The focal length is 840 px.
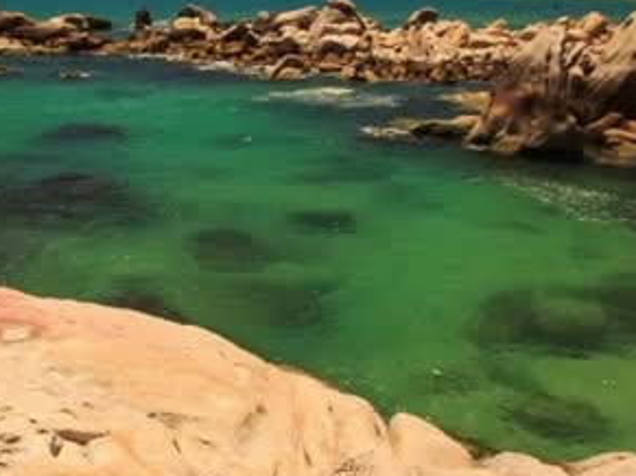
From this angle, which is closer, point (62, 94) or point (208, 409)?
point (208, 409)

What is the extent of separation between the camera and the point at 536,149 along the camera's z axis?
31.2 metres

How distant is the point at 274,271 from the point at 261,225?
360 centimetres

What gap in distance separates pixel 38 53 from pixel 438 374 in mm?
54852

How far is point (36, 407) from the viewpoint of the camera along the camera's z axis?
5917 mm

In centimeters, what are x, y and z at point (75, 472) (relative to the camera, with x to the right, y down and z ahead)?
(-151, 147, 505)

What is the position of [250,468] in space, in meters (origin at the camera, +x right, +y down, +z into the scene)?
(-0.55, 1.87, 6.76)

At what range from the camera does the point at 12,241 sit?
1985 cm

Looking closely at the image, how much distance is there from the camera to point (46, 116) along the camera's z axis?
36.9m

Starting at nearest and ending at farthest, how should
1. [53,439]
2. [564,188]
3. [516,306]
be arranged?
1. [53,439]
2. [516,306]
3. [564,188]

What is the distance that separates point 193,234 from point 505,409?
10.1m

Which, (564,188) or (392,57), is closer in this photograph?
(564,188)

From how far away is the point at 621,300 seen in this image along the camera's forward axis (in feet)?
60.4

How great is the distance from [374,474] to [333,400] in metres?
2.43

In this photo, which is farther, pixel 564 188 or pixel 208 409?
pixel 564 188

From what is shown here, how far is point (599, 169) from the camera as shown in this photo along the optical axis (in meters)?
30.2

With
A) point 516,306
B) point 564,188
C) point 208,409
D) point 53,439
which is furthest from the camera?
point 564,188

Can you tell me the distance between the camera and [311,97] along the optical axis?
144 feet

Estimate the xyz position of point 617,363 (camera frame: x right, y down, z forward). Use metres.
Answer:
(5.11, 2.18, 15.38)

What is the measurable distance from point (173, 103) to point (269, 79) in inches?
379

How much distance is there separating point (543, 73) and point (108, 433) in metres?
28.1

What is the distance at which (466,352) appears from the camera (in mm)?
15515

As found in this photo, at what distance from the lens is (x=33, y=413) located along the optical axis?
224 inches
